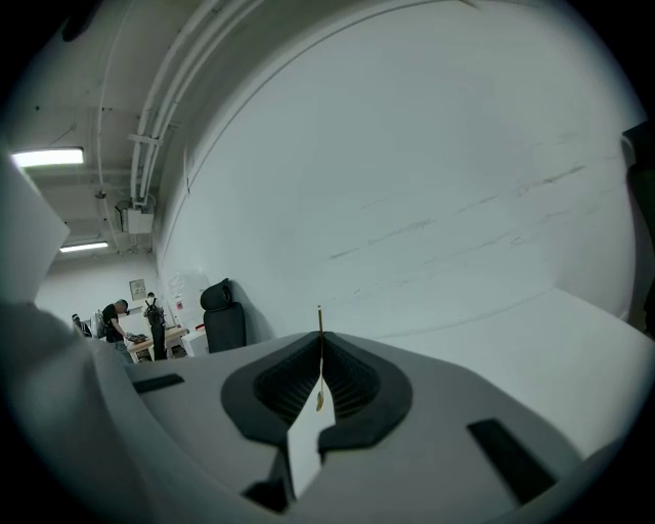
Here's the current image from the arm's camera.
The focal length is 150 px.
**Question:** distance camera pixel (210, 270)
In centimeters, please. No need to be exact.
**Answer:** 103 cm

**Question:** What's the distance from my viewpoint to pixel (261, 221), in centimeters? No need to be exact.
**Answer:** 67 cm

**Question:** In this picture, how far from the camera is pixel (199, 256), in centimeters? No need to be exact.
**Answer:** 113 cm

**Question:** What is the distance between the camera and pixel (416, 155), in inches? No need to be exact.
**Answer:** 14 in

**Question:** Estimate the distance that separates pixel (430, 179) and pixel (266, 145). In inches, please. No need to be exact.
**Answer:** 28 in

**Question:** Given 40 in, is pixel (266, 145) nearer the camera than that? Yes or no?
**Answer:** yes

